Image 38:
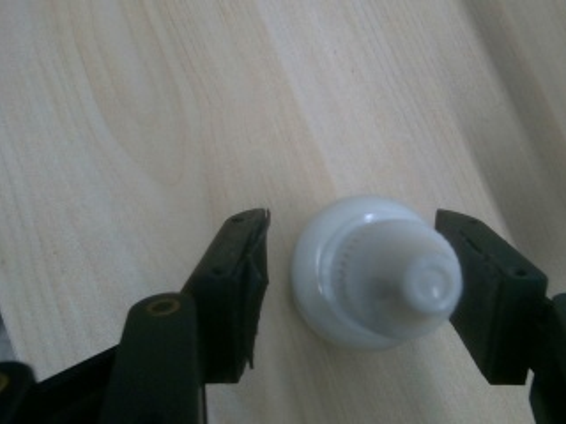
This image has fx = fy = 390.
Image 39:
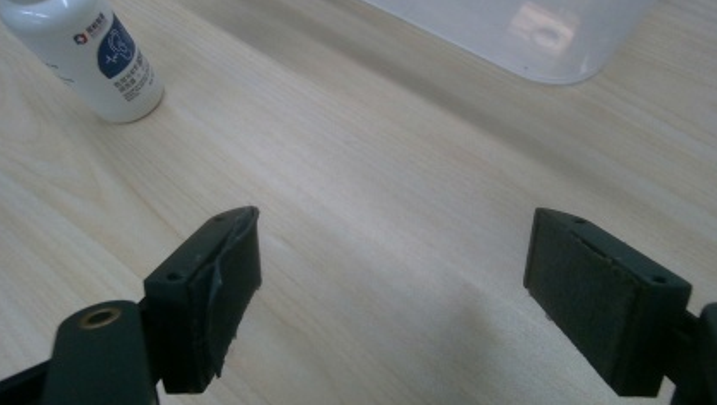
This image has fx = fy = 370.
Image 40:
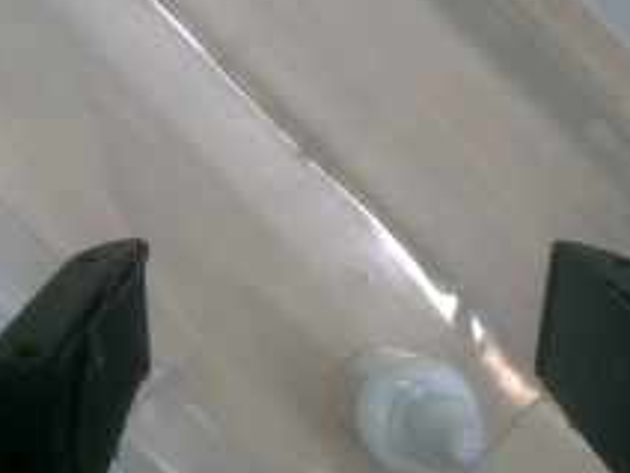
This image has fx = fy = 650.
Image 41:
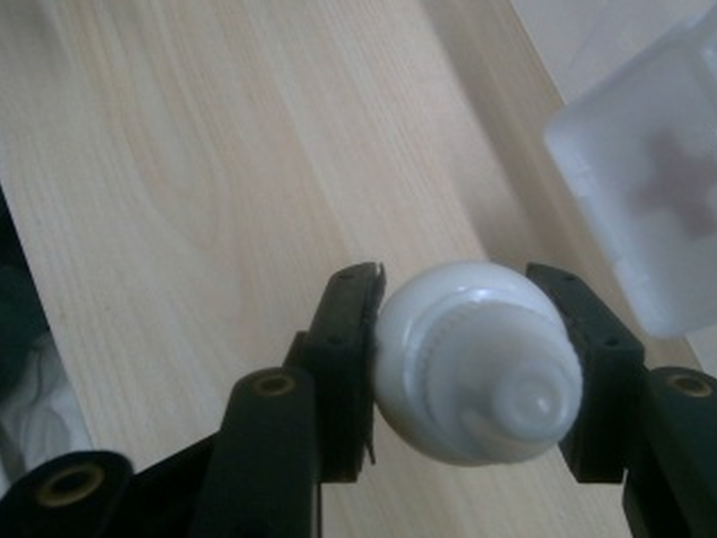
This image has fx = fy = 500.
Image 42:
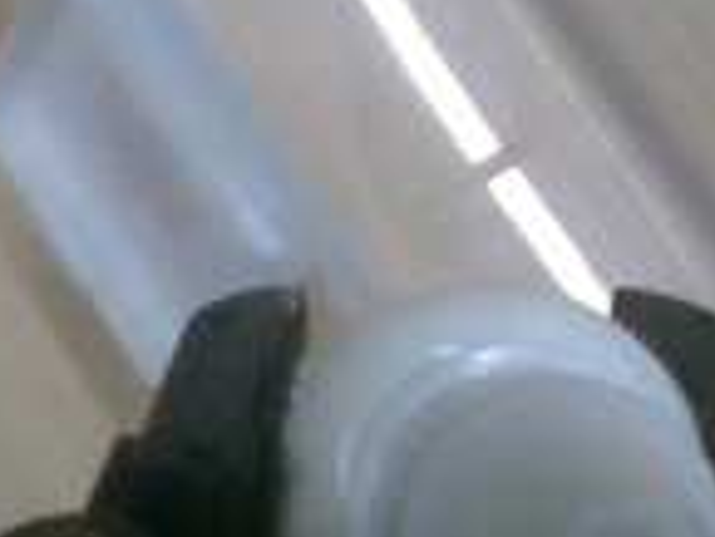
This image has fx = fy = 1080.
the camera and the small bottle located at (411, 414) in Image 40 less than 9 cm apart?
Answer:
no
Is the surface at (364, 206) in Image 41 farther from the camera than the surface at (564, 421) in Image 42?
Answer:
yes
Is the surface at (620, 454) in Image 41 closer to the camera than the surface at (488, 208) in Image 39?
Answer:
yes
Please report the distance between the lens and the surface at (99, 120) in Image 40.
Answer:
21.7 cm
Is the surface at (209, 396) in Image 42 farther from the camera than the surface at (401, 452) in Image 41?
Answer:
no
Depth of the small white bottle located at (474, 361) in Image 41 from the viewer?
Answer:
7.0 cm
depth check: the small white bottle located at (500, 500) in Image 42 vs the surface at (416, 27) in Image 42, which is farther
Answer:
the surface at (416, 27) in Image 42
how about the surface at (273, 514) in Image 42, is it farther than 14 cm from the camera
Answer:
no
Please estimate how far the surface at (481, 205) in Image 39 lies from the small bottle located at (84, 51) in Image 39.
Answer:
15.2 cm
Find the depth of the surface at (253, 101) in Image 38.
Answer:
13.0 cm
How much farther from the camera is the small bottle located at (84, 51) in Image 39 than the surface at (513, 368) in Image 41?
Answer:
6.2 cm
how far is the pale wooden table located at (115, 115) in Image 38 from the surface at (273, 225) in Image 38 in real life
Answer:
6.3 cm
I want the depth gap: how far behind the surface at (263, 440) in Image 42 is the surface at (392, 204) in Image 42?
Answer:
17.2 cm
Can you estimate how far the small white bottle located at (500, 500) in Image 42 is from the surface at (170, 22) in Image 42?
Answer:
10.8 cm
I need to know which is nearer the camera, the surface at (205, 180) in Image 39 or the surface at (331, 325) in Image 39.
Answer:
the surface at (331, 325) in Image 39
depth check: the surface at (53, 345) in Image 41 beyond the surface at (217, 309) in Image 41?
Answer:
yes
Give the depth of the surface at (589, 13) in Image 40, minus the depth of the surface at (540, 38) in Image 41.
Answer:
4.2 cm
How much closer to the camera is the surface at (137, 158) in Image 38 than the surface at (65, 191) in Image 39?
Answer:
2.5 cm
